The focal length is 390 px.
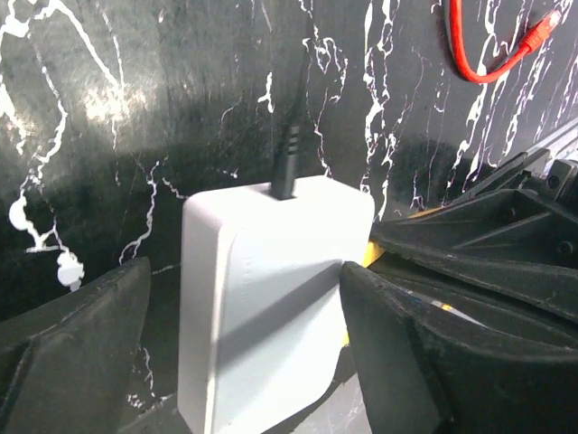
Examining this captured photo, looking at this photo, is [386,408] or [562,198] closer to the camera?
[386,408]

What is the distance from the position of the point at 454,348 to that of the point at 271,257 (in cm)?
6.2

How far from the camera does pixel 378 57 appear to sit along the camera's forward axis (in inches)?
8.07

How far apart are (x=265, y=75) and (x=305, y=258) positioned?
0.07 meters

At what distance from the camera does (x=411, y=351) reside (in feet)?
0.28

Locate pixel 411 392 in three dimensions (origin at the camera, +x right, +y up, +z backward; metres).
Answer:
(0.026, -0.038, -0.087)

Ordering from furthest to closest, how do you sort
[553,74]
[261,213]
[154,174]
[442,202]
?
[553,74] > [442,202] > [154,174] > [261,213]

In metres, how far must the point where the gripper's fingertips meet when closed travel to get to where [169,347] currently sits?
0.06

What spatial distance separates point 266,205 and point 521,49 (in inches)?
12.16

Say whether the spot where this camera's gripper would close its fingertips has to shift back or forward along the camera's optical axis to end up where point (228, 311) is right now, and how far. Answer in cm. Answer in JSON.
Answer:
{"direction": "back", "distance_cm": 3.0}

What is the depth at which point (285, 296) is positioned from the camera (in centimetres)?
13.3

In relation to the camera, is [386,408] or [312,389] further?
[312,389]

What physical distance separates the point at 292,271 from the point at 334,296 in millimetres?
31

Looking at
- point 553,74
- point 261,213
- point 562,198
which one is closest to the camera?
point 261,213

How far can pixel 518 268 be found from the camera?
0.517 ft

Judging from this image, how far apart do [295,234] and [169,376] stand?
10.7 centimetres

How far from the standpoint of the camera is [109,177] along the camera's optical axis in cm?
12.3

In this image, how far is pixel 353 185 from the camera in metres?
0.23

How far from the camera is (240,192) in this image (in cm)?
12.7

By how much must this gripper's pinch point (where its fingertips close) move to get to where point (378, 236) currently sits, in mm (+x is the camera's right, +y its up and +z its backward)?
(57, 11, -29)

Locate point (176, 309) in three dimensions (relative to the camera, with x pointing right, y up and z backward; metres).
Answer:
(-0.049, -0.041, -0.167)

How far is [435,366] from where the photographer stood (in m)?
0.08

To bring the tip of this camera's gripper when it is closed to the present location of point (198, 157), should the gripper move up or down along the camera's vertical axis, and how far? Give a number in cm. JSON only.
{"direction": "up", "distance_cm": 4.2}

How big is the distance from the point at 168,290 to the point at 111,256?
3.3 centimetres

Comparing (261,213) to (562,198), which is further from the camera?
(562,198)

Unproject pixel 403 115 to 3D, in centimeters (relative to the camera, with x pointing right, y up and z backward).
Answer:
(6.8, 6.1, -24.4)

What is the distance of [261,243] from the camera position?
11.6 centimetres
